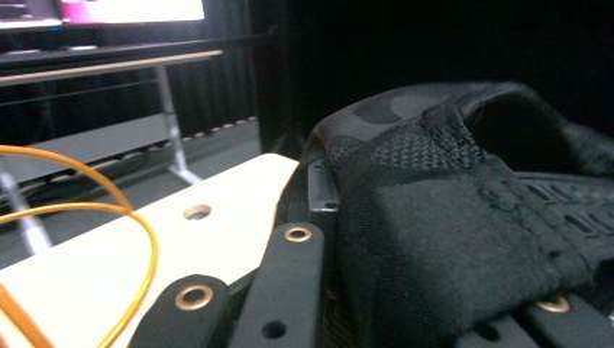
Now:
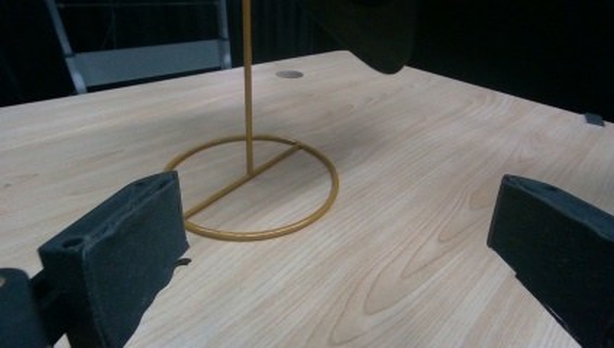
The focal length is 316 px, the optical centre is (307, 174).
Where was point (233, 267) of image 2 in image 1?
out of view
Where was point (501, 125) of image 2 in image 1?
hidden
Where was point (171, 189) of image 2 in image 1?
on the gripper
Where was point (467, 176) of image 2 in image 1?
out of view
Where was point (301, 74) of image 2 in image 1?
[209, 210]
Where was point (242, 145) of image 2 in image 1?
out of view
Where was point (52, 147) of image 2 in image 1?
out of view
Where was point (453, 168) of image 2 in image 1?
out of view
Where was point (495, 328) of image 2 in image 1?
out of view
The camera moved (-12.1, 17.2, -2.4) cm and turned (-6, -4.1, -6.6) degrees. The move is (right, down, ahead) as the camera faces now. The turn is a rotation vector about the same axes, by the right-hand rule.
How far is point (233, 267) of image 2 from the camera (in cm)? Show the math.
In image 1: out of view, so can't triangulate
Estimated depth ≈ 20.6 cm
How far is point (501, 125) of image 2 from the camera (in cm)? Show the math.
In image 1: hidden, so can't triangulate
Estimated depth ≈ 42.9 cm
